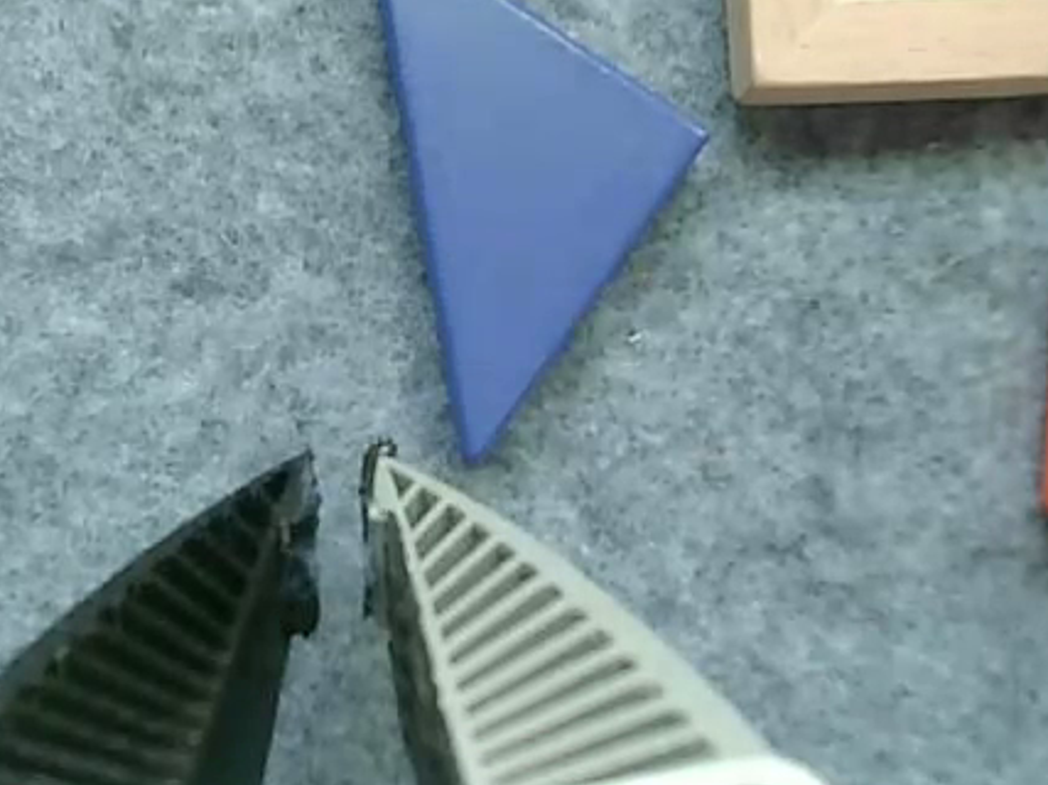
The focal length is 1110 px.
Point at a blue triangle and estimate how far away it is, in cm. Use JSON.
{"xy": [550, 155], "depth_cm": 12.6}
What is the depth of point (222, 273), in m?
0.136
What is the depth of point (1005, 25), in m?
0.125
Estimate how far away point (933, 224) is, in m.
0.132
